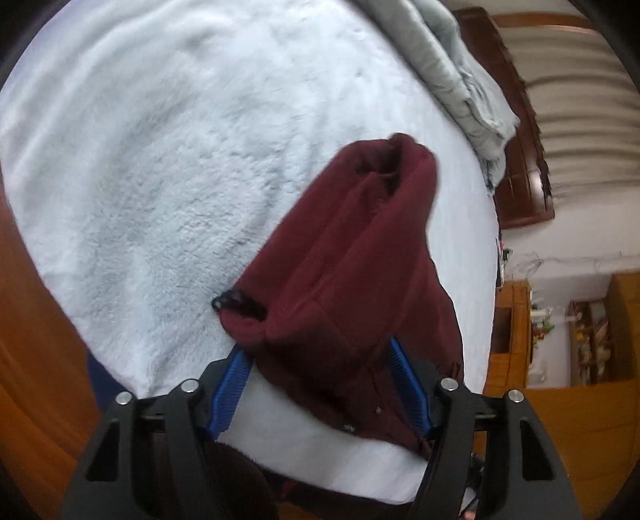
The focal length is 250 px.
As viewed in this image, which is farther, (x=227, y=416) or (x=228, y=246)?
(x=228, y=246)

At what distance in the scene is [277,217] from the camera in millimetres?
128

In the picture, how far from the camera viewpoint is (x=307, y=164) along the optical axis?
142mm

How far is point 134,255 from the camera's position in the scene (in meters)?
0.079

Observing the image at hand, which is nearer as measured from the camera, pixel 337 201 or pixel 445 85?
pixel 337 201

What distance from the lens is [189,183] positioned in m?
0.091

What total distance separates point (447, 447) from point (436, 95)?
926mm

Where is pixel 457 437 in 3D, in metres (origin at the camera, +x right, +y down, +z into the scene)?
(0.035, 0.042, 0.045)

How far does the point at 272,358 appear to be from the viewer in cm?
11.4

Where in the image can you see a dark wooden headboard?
(520, 160)

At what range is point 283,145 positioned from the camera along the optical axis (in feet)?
0.419

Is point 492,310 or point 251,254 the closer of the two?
point 251,254

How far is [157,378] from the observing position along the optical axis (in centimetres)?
8.7

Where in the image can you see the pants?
(352, 272)

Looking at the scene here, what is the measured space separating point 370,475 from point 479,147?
1.439m

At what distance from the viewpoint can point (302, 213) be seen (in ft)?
0.442

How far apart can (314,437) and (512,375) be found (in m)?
2.217

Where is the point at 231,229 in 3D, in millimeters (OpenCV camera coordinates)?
(-40, -20, 107)
